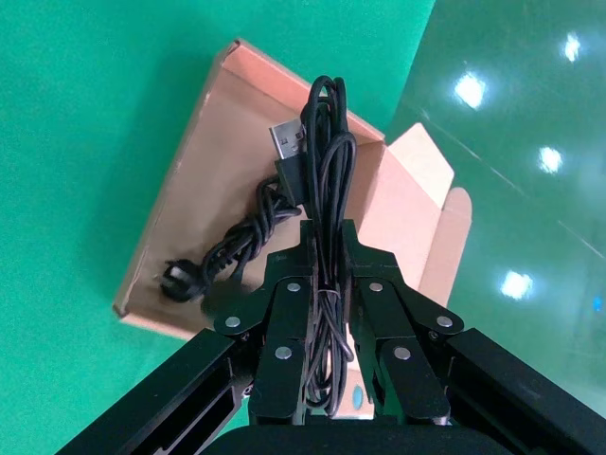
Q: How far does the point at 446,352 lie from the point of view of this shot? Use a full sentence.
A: The point at 446,352 has a depth from the camera of 10 cm.
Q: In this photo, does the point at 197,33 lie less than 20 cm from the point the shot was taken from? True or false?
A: False.
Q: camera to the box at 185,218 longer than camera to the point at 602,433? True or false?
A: True.
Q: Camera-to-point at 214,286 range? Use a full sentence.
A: The depth of the point at 214,286 is 36 cm.
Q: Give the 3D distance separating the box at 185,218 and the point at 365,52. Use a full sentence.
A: Taking depth into account, the box at 185,218 and the point at 365,52 are 28 cm apart.
